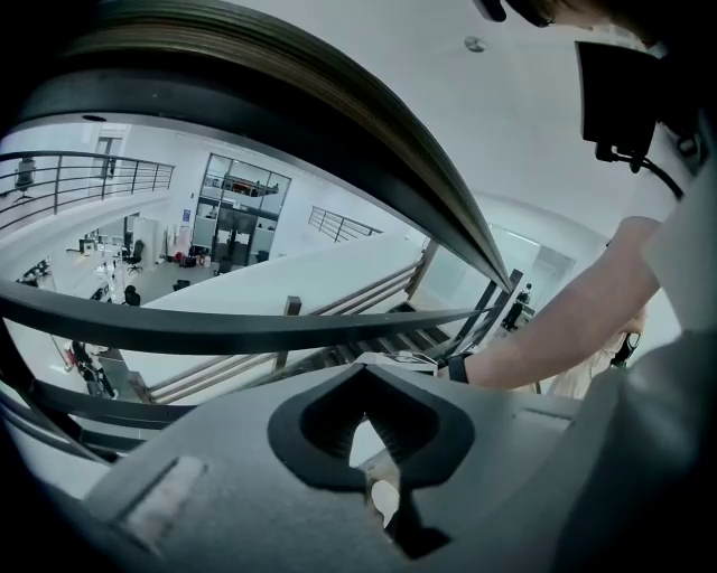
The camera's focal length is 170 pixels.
[request] Q: distance between pixel column 309, row 279 and pixel column 241, row 308 (centimetres)?
[reply] 83 centimetres.
[request] Estimate the camera's range to pixel column 241, row 308. [centimetres]
[reply] 159 centimetres.
[request] Can you tell how far pixel column 340, row 221 is from the camera (centimetres)?
[reply] 524 centimetres.
[request] Where along the depth axis is pixel column 309, row 279, counting from the camera (centimetres)?
[reply] 189 centimetres.
[request] What is the distance between the camera and pixel column 267, row 163 (centimetres)?
[reply] 540 centimetres.
